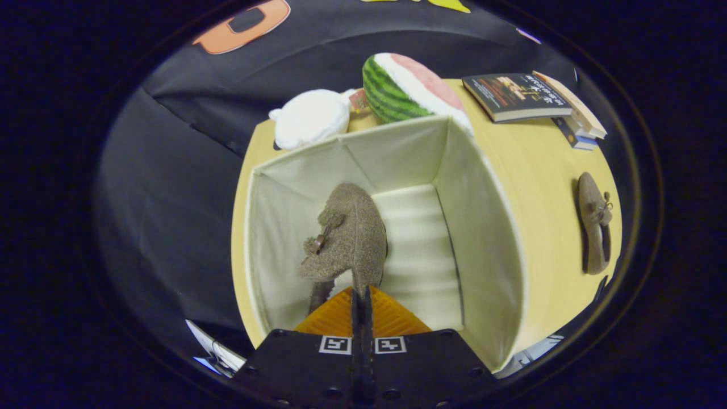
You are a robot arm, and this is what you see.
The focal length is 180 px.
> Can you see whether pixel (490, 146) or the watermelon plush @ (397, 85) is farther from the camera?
pixel (490, 146)
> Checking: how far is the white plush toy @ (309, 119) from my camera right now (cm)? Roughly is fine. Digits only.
27
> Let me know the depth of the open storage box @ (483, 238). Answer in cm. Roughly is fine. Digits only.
13
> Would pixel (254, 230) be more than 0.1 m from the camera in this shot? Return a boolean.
true
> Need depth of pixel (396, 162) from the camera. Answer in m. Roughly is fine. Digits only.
0.20
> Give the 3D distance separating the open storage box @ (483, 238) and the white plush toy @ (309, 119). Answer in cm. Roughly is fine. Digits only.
32
